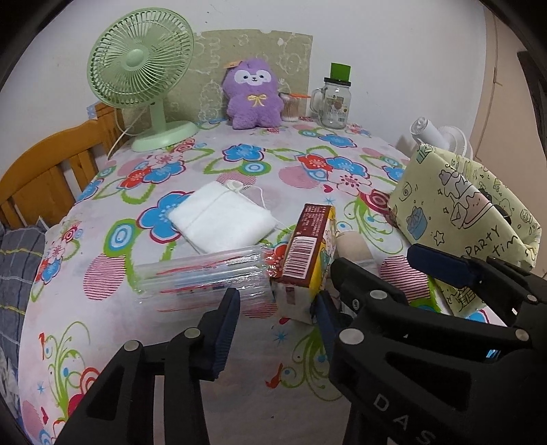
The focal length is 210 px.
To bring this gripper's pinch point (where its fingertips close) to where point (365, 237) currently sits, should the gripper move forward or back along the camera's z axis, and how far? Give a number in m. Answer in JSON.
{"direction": "forward", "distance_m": 0.075}

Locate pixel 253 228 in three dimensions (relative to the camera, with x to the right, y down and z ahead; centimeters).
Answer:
(-1.9, -0.9, 17.9)

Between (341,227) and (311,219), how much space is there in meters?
0.089

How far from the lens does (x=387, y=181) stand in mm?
298

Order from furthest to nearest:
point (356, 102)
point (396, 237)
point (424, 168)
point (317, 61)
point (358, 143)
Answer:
1. point (356, 102)
2. point (317, 61)
3. point (358, 143)
4. point (396, 237)
5. point (424, 168)

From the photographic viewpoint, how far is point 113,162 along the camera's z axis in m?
0.339

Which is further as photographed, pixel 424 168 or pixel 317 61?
pixel 317 61

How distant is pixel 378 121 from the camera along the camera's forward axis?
0.642 m

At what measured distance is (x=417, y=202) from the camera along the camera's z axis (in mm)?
177

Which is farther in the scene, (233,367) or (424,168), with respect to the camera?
(424,168)

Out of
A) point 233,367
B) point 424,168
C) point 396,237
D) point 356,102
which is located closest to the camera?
point 233,367

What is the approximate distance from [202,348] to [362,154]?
41.7 cm

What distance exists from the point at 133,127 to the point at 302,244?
631mm

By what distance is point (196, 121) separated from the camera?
511 mm

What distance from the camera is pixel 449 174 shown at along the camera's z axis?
12.9 cm

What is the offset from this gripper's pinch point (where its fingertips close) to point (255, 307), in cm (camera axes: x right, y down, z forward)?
(-1.5, 1.5, 1.8)

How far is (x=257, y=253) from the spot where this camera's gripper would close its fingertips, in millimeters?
37

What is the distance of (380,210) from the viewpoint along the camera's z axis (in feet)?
0.789

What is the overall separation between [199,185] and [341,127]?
42.4 cm

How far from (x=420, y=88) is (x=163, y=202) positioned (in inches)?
38.69

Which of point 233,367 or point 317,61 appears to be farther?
point 317,61

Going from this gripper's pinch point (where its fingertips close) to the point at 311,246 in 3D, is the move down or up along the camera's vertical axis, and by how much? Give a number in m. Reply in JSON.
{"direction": "up", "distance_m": 0.031}

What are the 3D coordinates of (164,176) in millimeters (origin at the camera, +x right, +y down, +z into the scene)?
(-171, -96, 280)

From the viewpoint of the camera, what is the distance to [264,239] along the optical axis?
19.6 centimetres

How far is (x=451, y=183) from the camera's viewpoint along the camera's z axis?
12.9 cm

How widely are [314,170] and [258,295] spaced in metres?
0.220

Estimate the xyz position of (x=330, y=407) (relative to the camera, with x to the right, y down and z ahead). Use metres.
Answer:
(0.034, 0.105, 0.097)
